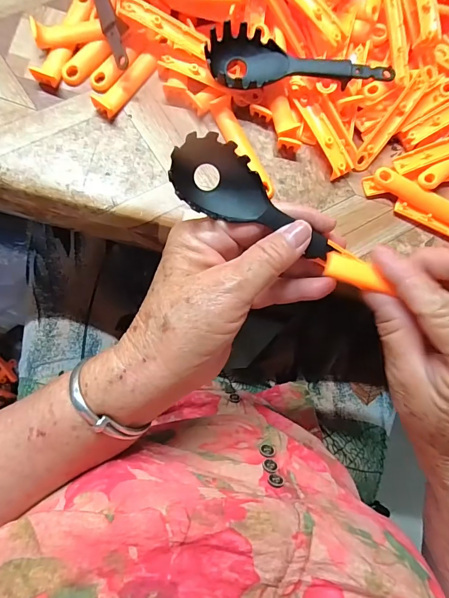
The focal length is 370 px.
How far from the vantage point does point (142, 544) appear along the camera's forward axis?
0.174 metres

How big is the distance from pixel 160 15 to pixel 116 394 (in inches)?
9.73

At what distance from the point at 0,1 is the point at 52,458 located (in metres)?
0.306

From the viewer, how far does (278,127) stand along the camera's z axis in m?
0.268

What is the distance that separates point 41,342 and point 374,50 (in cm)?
39.4

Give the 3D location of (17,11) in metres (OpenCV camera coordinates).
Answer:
(-0.145, -0.201, 0.260)

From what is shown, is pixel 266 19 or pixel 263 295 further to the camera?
pixel 266 19

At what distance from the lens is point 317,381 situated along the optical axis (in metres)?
0.421

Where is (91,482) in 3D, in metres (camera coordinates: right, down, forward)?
(-0.076, 0.106, 0.214)

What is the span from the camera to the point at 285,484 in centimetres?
26.4

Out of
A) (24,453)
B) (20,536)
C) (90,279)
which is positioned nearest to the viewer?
(20,536)

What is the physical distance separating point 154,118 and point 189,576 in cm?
27.8

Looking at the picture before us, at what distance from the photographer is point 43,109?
25.7 cm

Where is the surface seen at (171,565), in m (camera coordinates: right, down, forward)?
(-0.026, 0.128, 0.179)

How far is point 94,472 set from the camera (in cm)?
22.0

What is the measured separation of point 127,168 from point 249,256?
0.124 metres

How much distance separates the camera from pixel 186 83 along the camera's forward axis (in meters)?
0.270

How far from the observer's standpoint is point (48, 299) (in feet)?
1.278

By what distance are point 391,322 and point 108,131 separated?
22.4cm

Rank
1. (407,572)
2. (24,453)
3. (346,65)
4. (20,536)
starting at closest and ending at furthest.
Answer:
(20,536) < (24,453) < (407,572) < (346,65)

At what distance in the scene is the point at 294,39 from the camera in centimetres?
26.4

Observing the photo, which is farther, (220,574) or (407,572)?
(407,572)

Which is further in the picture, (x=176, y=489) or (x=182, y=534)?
(x=176, y=489)
